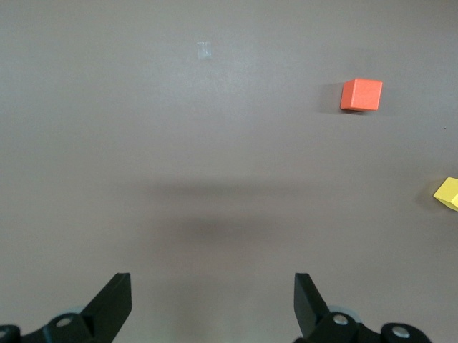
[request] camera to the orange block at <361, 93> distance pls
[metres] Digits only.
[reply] 0.476
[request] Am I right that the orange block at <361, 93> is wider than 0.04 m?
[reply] yes
